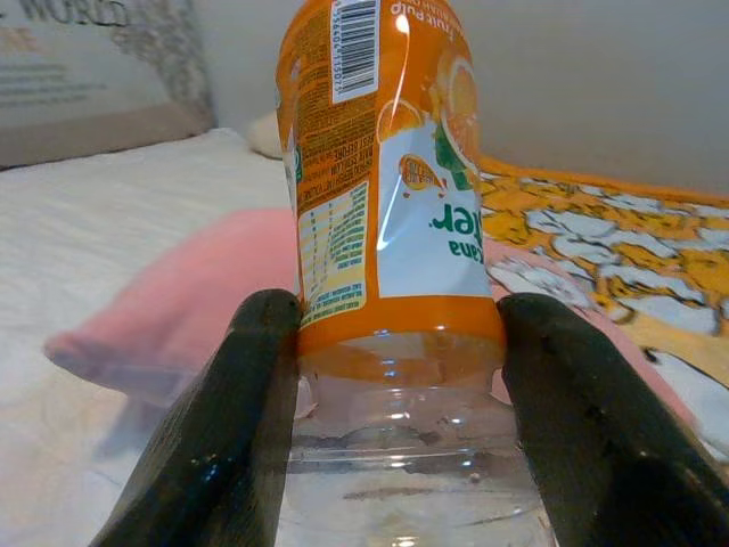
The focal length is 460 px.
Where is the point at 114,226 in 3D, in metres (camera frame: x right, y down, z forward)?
(-0.363, -0.064, 0.681)

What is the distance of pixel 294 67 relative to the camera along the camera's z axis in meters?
0.114

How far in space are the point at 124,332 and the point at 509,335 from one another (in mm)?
268

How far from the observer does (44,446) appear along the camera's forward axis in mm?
323

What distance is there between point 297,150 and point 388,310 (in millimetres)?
49

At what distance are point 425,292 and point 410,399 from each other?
0.021 m

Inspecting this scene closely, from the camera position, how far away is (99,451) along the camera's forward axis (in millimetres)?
321

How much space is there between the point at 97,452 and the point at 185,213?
495mm

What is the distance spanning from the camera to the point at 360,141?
96 mm

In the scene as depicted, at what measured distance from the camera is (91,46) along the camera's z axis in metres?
1.002

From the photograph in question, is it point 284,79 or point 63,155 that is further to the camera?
point 63,155

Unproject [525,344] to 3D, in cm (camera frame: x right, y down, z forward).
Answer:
(3.0, 1.4, 8.6)

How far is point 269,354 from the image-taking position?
2.94 inches

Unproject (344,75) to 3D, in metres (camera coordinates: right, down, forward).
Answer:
(-0.004, -0.043, 0.103)

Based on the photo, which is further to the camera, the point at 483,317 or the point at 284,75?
the point at 284,75

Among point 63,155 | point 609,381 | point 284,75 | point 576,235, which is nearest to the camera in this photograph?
point 609,381

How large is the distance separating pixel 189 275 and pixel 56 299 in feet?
0.884

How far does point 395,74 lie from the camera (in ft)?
0.321

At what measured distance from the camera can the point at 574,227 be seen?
2.689 ft

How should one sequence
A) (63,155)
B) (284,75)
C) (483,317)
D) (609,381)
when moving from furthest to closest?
(63,155)
(284,75)
(483,317)
(609,381)

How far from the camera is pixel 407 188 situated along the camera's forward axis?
9.2cm

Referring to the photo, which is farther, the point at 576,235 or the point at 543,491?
the point at 576,235
